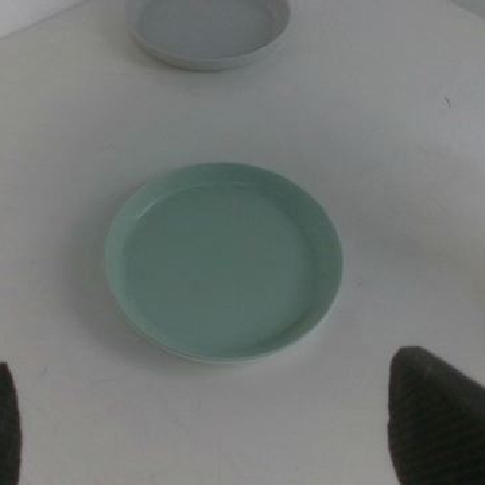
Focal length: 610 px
**With respect to the gripper, is the green bowl located at column 222, row 259 located on the left or on the right?**
right

**How far in front of the tool tip does the green bowl located at column 222, row 259 sit along the tool axis, ignoring sideways offset in inches? Roughly is fine.**
14

